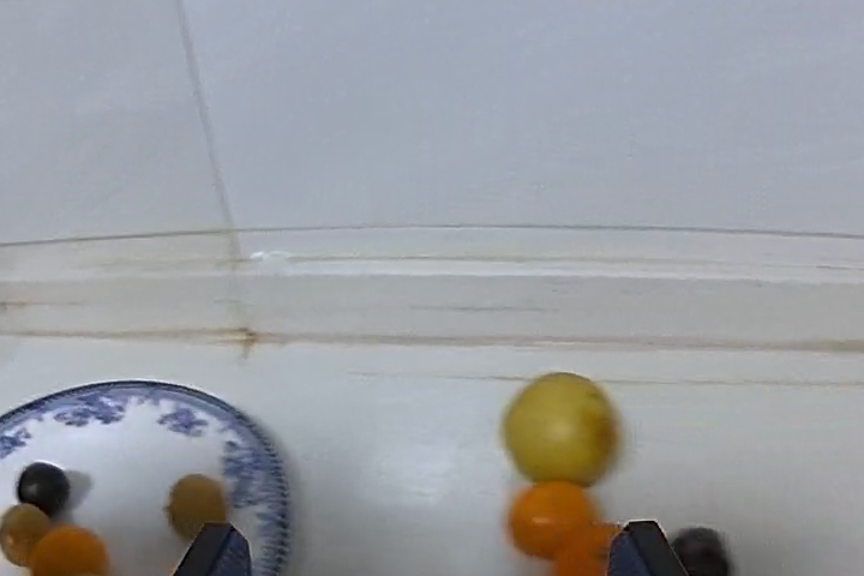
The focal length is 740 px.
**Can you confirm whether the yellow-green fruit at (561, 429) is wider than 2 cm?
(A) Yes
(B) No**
A

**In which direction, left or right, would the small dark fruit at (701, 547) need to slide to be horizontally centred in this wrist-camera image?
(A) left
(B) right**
A

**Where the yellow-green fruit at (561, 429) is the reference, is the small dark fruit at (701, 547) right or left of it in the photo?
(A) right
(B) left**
A

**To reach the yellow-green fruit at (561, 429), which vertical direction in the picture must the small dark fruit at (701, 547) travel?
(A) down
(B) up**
B

